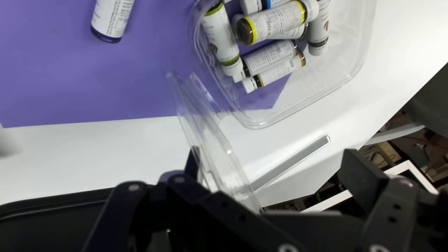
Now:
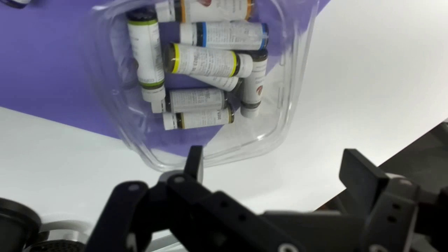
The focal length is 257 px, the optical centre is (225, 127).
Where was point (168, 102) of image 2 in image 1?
[246, 68]
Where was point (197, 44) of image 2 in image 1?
[262, 8]
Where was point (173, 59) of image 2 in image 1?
[251, 32]
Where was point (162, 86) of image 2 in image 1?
[239, 58]
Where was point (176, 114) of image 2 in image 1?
[253, 76]
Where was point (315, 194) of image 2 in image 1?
[390, 101]
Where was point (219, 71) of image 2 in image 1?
[291, 26]
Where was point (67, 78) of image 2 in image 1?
[158, 80]
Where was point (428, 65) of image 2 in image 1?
out of view
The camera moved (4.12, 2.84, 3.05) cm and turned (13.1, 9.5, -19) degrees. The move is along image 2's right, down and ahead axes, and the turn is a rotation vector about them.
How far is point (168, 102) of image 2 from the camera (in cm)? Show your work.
Match in image 1: (246, 68)
Lens distortion: small
Corrected for the turn = (246, 68) rotated by (-13.1, -9.5, 19) degrees = (212, 130)
Parallax in x = 212 - 168 = 44 px
Pixels from centre = 212 - 225 = -13 px
Depth = (focal length · move right - pixels from centre · move ahead) / parallax = (257 · 4.12 - (-13) · 3.05) / 44 = (1058.84 - (-39.65)) / 44 = 1098.49 / 44 = 25.0 cm
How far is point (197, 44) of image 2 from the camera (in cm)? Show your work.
Match in image 1: (262, 8)
Lens distortion: small
Corrected for the turn = (262, 8) rotated by (-13.1, -9.5, 19) degrees = (243, 84)
Parallax in x = 243 - 197 = 46 px
Pixels from centre = 243 - 225 = 18 px
Depth = (focal length · move right - pixels from centre · move ahead) / parallax = (257 · 4.12 - 18 · 3.05) / 46 = (1058.84 - 54.9) / 46 = 1003.94 / 46 = 21.8 cm
